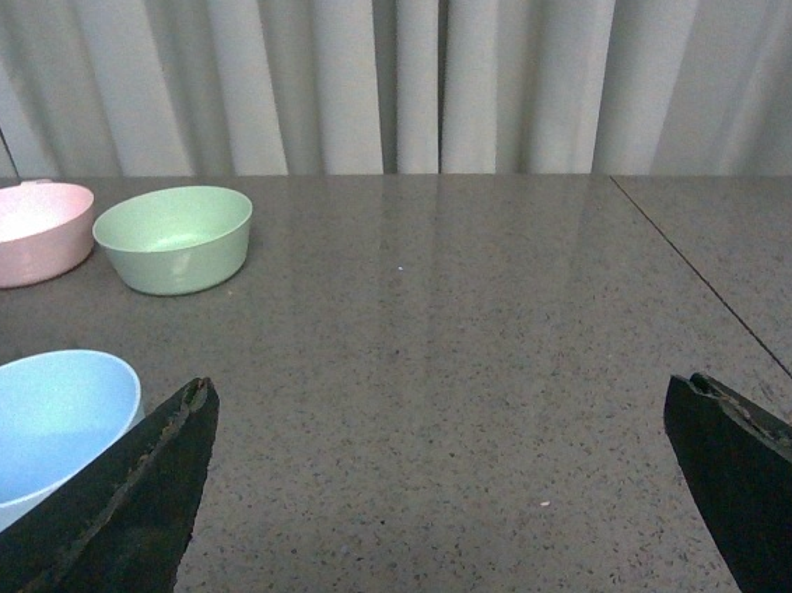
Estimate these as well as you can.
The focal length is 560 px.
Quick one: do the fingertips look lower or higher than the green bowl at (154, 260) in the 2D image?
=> The fingertips are lower in the 2D image.
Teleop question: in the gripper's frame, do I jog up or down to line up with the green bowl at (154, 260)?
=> Move down.
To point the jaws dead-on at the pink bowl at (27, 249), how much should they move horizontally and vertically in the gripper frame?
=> Move 269 mm left and 124 mm down.
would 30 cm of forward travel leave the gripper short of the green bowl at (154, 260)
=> No
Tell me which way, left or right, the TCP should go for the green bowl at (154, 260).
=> Left, that's it.
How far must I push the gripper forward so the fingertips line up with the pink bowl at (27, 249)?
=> 279 mm from the fingertips.
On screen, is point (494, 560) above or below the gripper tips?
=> In the picture, point (494, 560) is below the gripper tips.
